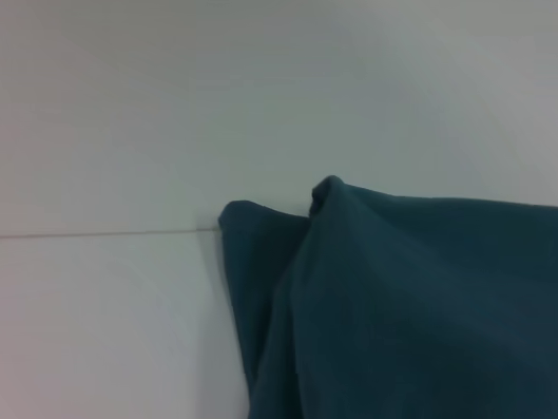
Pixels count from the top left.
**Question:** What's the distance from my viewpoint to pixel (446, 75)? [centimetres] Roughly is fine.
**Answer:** ~58 cm

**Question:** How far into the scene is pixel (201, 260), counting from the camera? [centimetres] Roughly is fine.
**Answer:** ~31 cm

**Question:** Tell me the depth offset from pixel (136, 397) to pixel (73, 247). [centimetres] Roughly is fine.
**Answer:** ~6 cm

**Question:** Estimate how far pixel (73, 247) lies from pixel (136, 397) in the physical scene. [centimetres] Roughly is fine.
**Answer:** ~9 cm

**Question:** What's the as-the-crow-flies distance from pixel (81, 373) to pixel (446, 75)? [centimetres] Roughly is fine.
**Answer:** ~44 cm

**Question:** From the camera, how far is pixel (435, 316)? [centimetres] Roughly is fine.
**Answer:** ~30 cm

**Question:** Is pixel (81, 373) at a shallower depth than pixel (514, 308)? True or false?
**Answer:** true

